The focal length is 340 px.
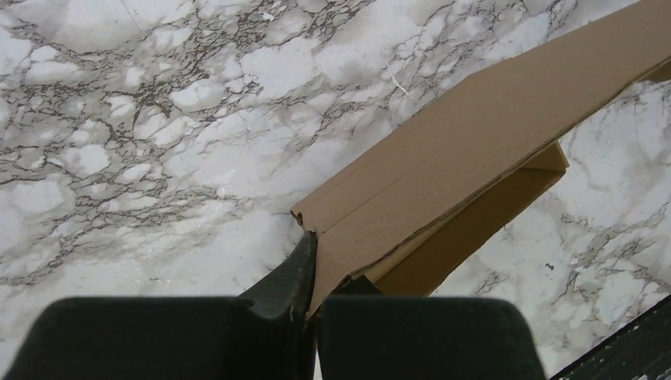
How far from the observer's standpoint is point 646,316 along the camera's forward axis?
33.5 cm

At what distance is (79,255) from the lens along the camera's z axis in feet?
0.82

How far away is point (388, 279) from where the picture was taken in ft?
0.86

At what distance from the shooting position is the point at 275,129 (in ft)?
0.90

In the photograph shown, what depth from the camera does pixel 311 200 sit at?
249 millimetres

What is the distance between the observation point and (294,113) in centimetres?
27.5

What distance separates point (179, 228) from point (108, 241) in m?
0.05

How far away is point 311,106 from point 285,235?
0.348 feet

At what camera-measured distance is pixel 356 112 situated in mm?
283

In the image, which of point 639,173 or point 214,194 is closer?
point 214,194

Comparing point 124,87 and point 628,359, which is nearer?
point 124,87

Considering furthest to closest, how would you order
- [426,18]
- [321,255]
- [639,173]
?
[639,173] > [426,18] > [321,255]

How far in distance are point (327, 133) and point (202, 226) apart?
123mm

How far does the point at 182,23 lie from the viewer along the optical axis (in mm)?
261

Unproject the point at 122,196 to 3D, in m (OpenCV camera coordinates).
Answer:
(-0.162, 0.002, 0.255)

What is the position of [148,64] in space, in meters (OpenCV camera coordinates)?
(-0.144, -0.098, 0.257)

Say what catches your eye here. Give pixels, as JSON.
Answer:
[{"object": "cardboard wall", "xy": [443, 166]}]

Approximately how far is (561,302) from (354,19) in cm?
31.5
